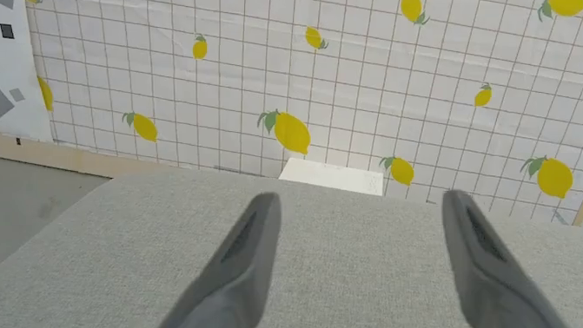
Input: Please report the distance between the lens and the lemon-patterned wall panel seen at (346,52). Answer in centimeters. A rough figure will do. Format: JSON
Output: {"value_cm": 87}
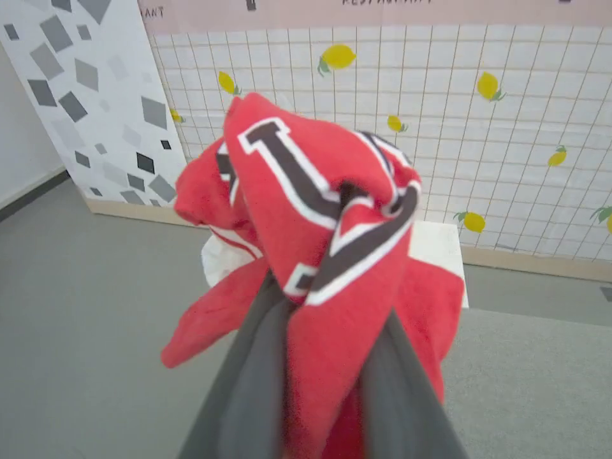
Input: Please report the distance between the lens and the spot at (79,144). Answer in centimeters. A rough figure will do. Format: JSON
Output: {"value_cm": 104}
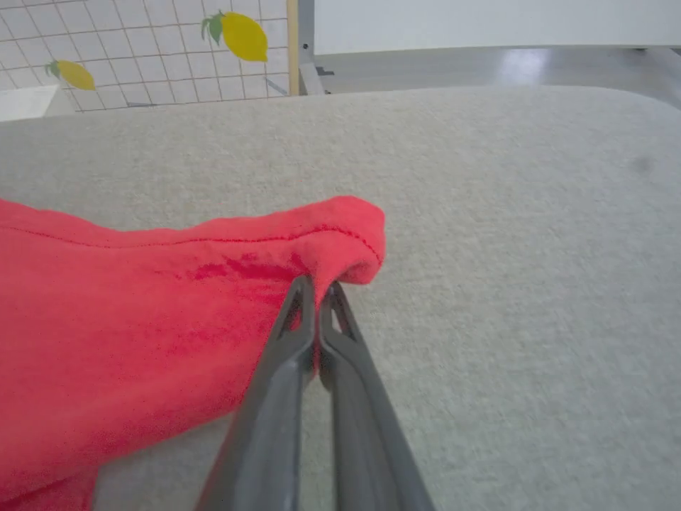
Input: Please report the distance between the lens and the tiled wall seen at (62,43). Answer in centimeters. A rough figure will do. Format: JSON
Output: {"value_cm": 57}
